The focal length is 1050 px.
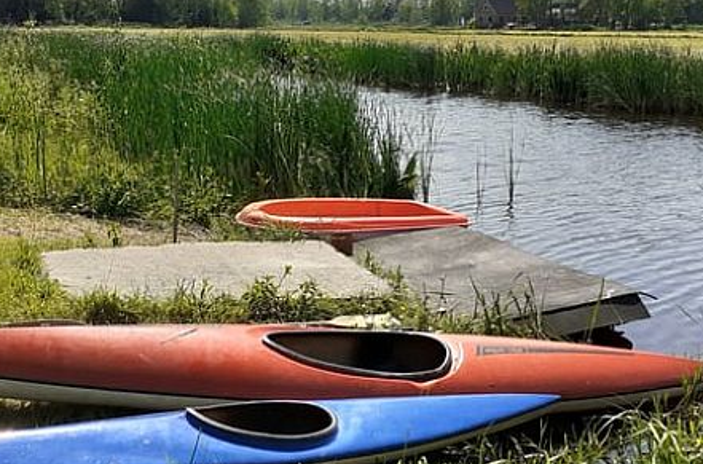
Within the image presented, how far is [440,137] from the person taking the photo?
15.0 m

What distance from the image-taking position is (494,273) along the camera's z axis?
19.9ft

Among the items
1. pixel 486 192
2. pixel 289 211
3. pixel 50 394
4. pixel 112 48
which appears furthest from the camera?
pixel 112 48

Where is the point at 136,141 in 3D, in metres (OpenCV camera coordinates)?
(-1.86, -0.78, 9.16)

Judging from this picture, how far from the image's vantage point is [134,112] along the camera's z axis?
9.33 m

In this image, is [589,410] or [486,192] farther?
[486,192]

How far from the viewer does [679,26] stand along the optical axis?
72264mm

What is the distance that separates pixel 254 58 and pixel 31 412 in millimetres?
10333

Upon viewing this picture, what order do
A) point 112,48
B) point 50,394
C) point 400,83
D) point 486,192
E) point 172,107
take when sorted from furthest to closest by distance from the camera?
point 400,83 > point 112,48 > point 486,192 > point 172,107 > point 50,394

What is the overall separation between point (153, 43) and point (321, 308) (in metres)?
9.47

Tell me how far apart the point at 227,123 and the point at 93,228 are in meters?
1.72

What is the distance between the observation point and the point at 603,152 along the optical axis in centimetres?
1375

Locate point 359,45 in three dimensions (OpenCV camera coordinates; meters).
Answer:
(0.21, -4.89, 27.76)

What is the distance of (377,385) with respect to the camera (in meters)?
3.90

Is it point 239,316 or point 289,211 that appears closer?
point 239,316

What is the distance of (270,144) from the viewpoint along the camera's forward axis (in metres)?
8.55

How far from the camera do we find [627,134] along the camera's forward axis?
51.4 ft

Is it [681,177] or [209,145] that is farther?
[681,177]

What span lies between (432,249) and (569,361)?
8.12ft

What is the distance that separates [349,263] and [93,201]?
2586 mm

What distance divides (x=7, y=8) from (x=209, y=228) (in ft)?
180

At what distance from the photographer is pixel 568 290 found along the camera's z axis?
564 cm

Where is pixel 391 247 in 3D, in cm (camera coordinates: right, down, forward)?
(26, 10, 680)
